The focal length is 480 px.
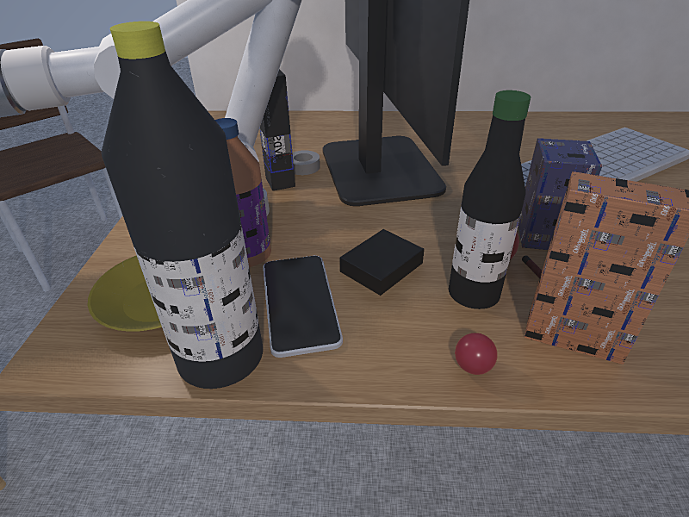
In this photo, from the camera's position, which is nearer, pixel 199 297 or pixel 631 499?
pixel 199 297

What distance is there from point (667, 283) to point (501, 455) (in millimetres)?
974

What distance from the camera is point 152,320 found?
529 mm

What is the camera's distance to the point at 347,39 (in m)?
0.915

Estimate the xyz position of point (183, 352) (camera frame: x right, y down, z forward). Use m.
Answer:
(-0.146, 0.086, 0.433)

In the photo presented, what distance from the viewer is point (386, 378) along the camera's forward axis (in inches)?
18.31

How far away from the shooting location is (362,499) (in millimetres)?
1285

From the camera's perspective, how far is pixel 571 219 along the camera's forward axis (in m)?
0.409

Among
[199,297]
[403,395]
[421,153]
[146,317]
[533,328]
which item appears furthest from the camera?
[421,153]

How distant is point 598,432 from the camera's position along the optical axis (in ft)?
4.689

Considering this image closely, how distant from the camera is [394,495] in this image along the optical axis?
1.293 meters

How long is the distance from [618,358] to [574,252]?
0.131m

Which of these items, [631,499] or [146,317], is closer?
[146,317]

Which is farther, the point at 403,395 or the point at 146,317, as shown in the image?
the point at 146,317

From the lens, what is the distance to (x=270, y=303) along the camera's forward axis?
0.541 meters

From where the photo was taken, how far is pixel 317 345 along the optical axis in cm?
48.9

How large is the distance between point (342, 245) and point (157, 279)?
0.989ft

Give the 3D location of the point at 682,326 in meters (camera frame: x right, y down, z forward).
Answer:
(0.364, 0.073, 0.514)

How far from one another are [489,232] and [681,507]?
127.3 cm

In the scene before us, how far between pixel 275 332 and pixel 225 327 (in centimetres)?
9.4

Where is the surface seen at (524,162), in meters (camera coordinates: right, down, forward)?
(0.301, -0.160, 0.795)

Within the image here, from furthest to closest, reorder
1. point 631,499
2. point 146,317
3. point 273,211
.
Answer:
point 631,499, point 273,211, point 146,317

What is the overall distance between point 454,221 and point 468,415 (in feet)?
1.038
